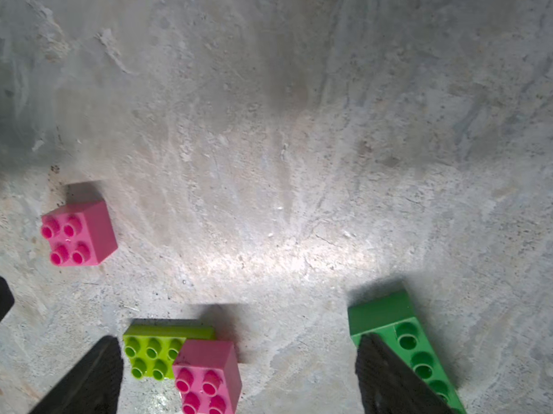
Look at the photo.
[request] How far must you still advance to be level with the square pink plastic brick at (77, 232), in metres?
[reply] 0.081 metres
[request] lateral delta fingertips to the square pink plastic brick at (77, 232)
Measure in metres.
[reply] Left: 0.091 metres
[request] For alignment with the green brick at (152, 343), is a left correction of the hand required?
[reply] Yes
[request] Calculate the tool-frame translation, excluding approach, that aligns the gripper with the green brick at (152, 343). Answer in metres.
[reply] Left: 0.054 metres, down: 0.089 metres
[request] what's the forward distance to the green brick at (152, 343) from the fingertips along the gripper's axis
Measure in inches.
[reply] 2.7 inches
